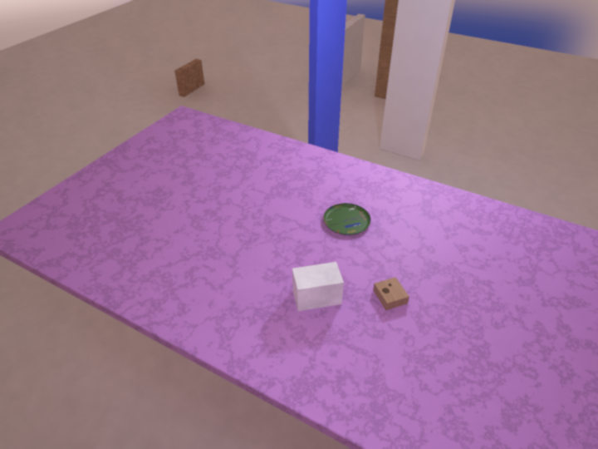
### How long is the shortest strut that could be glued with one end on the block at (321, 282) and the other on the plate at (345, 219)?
17.3 cm.

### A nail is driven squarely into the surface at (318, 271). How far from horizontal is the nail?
90°.

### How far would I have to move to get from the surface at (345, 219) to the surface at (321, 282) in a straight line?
32.4 cm.

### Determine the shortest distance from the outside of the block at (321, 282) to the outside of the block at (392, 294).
8.7 cm.

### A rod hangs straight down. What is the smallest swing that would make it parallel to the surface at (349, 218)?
90°.

